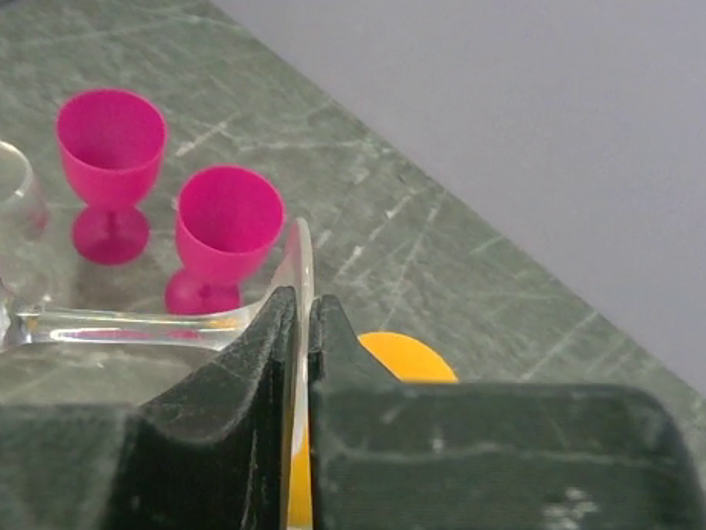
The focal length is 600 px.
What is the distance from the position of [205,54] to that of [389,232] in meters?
0.33

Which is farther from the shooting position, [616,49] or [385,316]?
[385,316]

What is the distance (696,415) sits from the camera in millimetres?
745

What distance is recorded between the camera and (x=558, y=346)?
72.2cm

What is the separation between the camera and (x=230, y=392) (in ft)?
0.28

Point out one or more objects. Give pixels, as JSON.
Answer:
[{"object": "stem", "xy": [121, 323]}]

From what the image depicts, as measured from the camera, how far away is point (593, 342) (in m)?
0.74

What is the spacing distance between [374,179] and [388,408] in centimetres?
71.9

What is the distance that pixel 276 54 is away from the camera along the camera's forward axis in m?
0.79

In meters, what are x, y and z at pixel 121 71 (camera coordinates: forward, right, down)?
(0.691, -0.274, -0.230)

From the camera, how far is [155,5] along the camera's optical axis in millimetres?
759

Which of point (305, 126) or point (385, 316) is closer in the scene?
point (385, 316)

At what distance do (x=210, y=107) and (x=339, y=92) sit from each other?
17.1 centimetres

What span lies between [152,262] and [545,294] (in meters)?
0.47

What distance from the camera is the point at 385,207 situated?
28.76 inches

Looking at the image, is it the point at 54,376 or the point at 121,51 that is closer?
the point at 54,376

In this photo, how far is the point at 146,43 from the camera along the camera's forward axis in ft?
2.38

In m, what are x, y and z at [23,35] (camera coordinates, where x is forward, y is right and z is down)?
(0.667, -0.383, -0.266)
